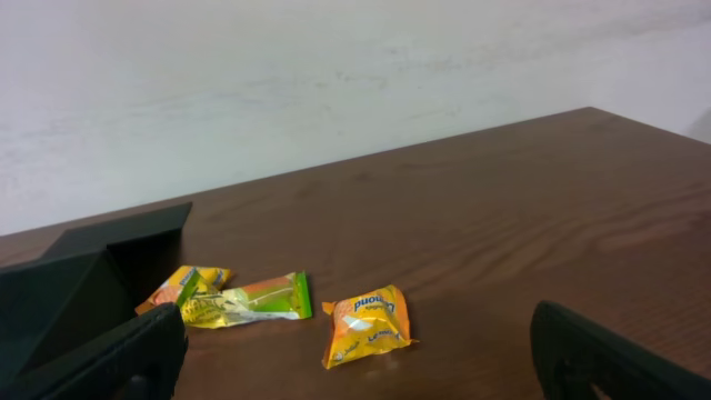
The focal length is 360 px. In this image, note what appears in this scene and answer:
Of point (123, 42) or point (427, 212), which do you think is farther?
point (123, 42)

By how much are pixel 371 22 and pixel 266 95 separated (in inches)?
7.70

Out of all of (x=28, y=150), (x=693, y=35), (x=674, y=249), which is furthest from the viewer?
(x=693, y=35)

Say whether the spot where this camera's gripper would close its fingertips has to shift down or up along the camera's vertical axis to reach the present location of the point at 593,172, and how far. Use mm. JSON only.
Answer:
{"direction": "up", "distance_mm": 68}

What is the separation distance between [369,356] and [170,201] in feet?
1.507

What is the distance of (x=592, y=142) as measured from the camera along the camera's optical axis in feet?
1.764

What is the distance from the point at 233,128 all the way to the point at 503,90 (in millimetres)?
460

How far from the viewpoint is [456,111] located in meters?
0.625

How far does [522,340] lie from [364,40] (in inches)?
18.20

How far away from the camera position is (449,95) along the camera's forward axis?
61.0 centimetres

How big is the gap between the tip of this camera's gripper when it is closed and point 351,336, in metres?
0.184

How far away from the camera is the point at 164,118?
1.827ft

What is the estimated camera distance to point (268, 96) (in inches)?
22.27

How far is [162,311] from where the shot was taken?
0.089 metres

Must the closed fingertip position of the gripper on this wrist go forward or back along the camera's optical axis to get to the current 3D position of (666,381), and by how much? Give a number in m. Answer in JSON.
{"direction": "back", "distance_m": 0.039}

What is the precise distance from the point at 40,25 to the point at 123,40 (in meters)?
0.101

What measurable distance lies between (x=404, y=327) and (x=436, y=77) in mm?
447

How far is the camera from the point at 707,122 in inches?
27.88

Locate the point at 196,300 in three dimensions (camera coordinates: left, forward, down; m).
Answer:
(0.143, 0.328, 0.093)

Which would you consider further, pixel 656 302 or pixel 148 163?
pixel 148 163

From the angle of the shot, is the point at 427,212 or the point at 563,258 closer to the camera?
the point at 563,258

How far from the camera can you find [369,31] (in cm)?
54.8

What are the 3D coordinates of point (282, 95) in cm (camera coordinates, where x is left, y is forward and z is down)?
(11.0, 56.9, -16.3)

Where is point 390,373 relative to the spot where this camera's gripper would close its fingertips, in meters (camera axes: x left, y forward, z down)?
(-0.029, 0.172, 0.096)

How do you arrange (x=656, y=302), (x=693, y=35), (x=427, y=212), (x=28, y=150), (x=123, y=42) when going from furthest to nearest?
(x=693, y=35) → (x=28, y=150) → (x=123, y=42) → (x=427, y=212) → (x=656, y=302)

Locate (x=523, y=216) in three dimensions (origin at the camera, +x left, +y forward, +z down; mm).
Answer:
(-195, 409, 20)

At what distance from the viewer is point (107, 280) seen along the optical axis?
1.059 feet
